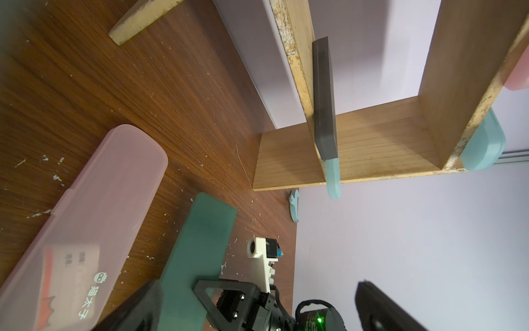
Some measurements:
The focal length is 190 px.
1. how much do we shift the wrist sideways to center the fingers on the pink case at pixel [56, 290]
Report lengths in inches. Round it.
left 7
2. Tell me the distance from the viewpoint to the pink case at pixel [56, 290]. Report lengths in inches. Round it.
6
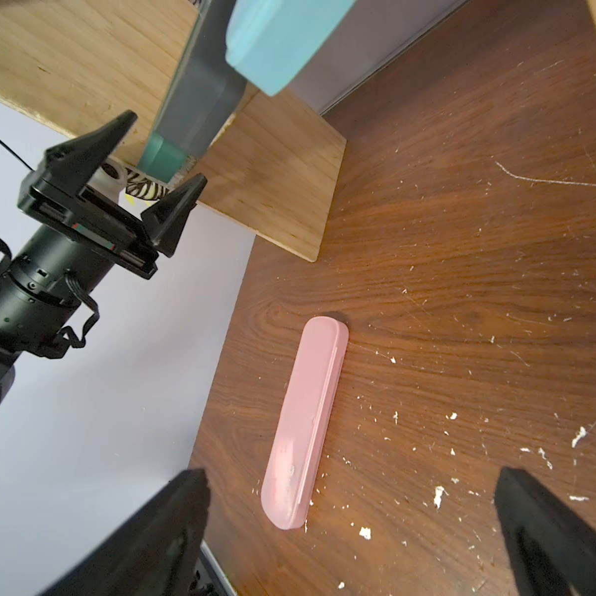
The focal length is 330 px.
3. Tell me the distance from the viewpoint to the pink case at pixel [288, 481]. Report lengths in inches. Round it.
14
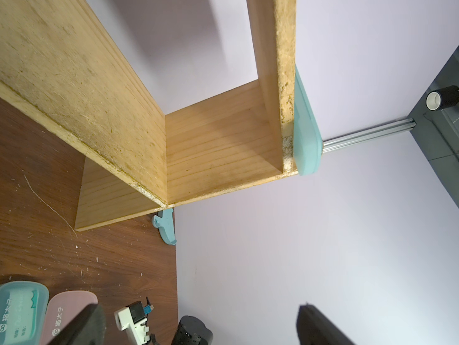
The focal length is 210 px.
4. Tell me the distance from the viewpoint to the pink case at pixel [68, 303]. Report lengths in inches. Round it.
15
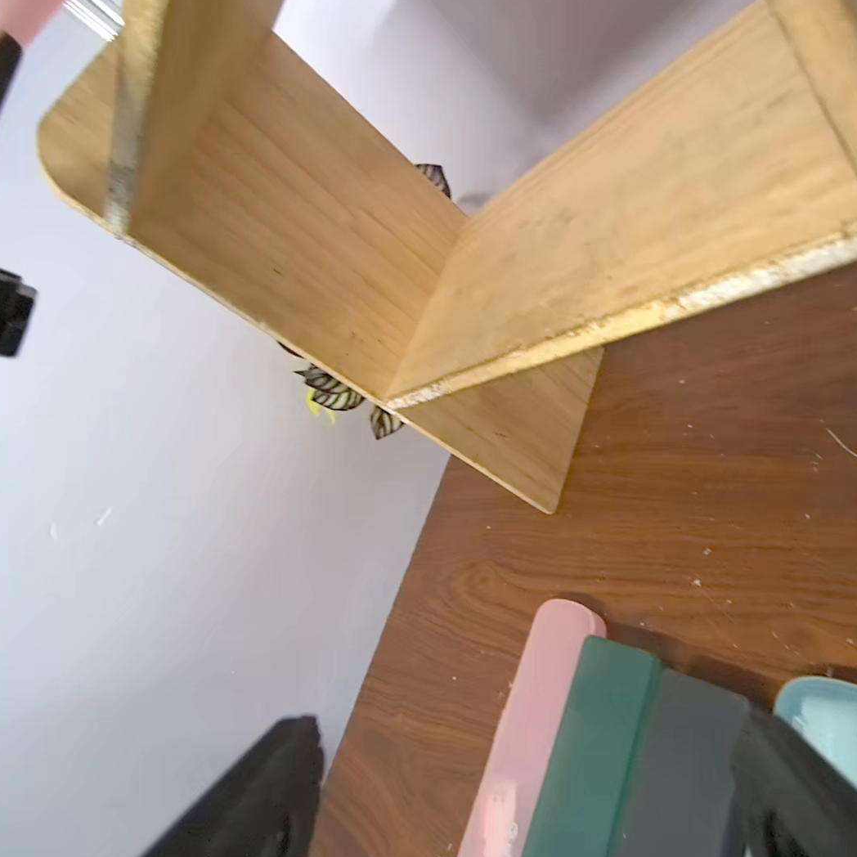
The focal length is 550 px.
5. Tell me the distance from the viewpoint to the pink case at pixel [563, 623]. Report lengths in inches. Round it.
19
